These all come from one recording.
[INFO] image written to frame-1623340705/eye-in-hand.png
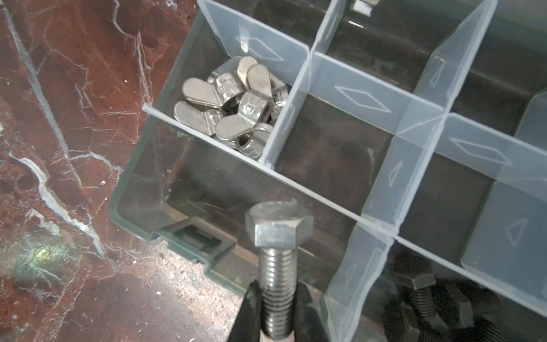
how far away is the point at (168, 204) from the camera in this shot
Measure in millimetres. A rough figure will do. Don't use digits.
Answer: One hundred seventy-five millimetres
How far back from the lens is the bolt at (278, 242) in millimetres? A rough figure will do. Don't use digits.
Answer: Seventy-five millimetres
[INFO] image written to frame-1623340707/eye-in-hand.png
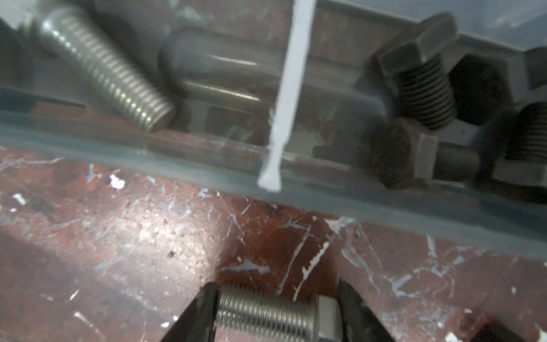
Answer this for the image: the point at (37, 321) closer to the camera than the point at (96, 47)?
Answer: No
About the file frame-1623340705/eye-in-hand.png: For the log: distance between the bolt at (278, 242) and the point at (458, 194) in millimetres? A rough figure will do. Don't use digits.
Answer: One hundred fifty-one millimetres
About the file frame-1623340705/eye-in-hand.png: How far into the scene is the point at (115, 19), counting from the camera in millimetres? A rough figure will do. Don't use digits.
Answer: One hundred ninety-three millimetres
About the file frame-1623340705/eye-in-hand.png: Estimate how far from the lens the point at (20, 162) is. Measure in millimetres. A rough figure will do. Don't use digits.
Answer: One hundred ninety-five millimetres
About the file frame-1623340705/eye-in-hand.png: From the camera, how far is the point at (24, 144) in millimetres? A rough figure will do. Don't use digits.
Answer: One hundred ninety-five millimetres
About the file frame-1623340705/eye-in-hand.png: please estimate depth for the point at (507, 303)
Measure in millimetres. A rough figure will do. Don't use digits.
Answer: One hundred forty-five millimetres
